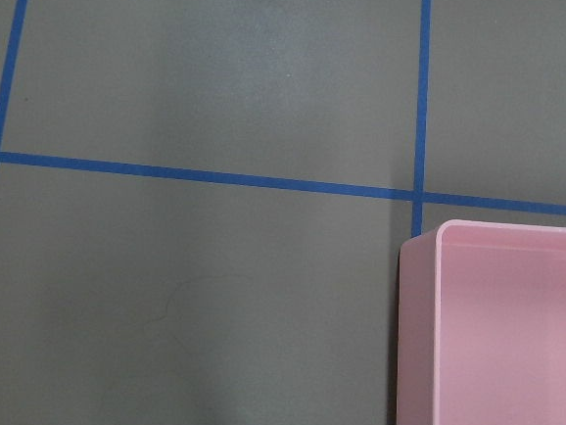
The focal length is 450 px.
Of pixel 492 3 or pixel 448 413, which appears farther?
pixel 492 3

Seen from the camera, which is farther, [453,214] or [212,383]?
[453,214]

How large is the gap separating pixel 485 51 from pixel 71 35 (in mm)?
415

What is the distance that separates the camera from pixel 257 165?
17.09 inches

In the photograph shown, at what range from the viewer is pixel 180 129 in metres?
0.431

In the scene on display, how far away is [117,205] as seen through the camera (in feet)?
1.370

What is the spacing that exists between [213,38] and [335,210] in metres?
0.207

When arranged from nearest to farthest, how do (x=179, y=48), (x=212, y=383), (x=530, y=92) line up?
(x=212, y=383), (x=179, y=48), (x=530, y=92)

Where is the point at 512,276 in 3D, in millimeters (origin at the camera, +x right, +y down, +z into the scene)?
(223, 62, 443)

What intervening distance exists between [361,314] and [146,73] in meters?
0.308

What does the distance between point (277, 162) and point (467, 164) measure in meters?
0.190

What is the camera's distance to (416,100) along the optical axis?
1.496 feet

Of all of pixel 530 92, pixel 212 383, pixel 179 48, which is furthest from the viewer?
pixel 530 92

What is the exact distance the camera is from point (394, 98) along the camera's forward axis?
0.454 m

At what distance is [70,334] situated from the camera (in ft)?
1.319

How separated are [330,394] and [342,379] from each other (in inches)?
0.66

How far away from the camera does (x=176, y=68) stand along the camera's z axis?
17.19 inches

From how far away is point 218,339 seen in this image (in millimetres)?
414

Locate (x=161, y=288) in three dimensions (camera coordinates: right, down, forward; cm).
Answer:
(-11.1, 6.9, 41.4)

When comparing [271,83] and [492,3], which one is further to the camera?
[492,3]

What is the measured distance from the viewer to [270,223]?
0.429 m

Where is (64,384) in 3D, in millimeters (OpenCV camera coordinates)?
(-192, 151, 397)

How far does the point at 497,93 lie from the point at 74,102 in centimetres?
42.0
